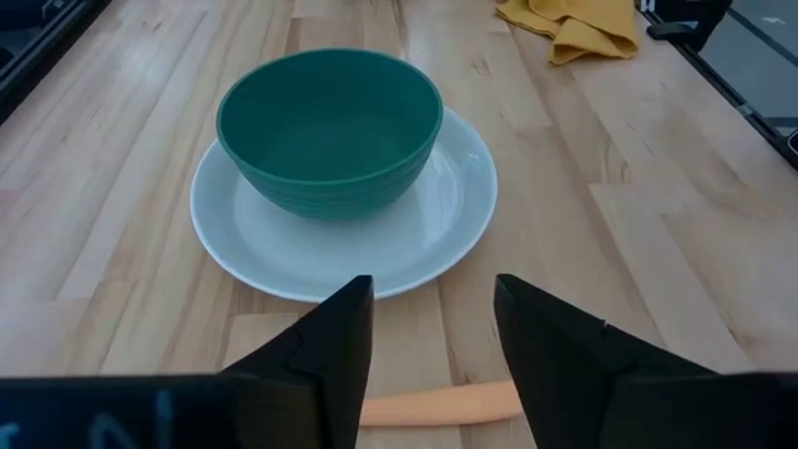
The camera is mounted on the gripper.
Checking alignment with the bowl seen at (331,125): does the arm go left or right? Format: JSON -> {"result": "left"}
From where this photo was taken, how far away is the bowl seen at (331,125) in centimeters? Format: JSON -> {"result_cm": 33.1}
What is the projected distance from the fingertips to the plate seen at (461,206) along the approach direction in centimeters? Format: JSON -> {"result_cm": 19.6}
Compared with the jaws, is the plate seen at (461,206) on the left or the right? Format: JSON -> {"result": "right"}
